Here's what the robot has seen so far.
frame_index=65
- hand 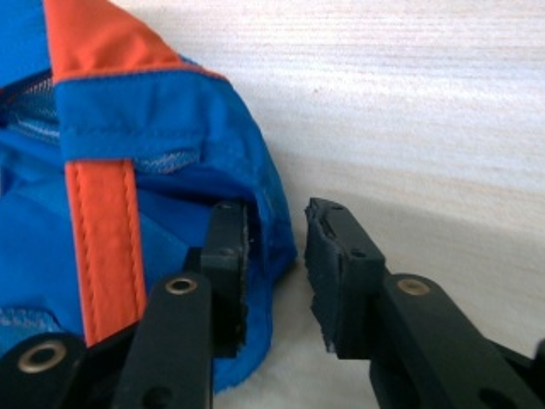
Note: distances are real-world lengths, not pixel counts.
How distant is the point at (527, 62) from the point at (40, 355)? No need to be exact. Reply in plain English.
~0.14 metres
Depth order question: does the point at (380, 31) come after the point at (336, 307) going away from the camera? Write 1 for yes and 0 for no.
1
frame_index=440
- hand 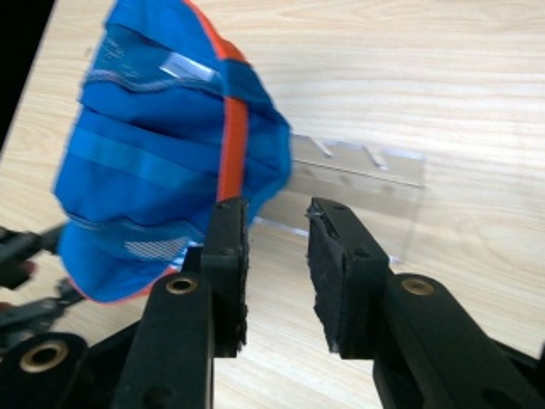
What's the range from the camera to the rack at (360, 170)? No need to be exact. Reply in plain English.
Depth: 0.30 metres.
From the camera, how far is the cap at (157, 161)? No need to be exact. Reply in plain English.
It's about 0.18 metres away.
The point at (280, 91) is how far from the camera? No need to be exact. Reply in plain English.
Roughly 0.35 metres from the viewpoint.
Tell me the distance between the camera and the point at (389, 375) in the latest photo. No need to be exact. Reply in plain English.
Close to 0.07 metres.
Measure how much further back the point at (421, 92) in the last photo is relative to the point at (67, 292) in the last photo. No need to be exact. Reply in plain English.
The point at (421, 92) in the last photo is farther by 0.07 metres.
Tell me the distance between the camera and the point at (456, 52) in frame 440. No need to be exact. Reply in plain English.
0.30 metres or so.
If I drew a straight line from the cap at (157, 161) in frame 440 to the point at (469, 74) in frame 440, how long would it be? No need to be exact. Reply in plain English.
Just about 0.25 metres.
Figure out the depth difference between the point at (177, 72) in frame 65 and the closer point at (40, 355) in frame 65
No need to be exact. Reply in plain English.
Around 0.04 metres, I think.
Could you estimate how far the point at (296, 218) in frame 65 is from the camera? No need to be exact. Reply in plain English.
Maybe 0.11 metres.
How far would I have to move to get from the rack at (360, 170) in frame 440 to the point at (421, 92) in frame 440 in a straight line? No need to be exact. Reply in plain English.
~0.08 metres
